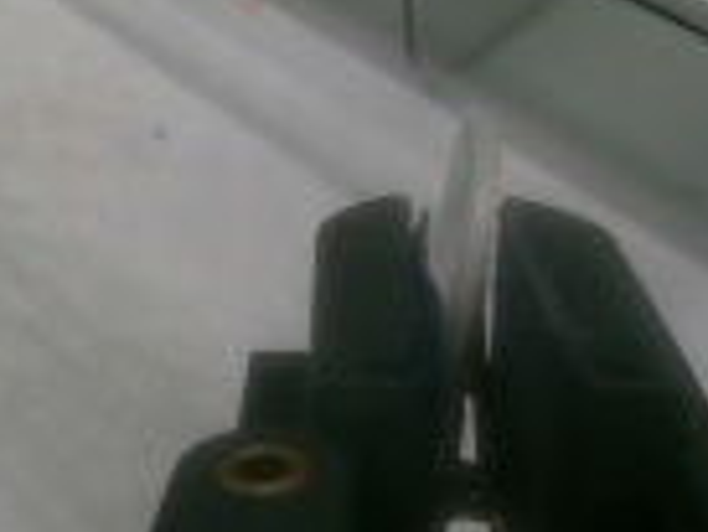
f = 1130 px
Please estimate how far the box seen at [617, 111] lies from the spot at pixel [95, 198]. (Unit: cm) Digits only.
8.5
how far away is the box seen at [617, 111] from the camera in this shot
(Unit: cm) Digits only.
16.0
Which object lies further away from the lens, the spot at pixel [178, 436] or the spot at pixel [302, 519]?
spot at pixel [178, 436]
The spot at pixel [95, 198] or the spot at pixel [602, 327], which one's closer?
spot at pixel [602, 327]
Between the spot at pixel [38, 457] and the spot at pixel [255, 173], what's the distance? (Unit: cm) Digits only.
5.9
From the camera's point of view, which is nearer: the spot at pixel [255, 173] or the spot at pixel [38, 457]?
spot at pixel [38, 457]
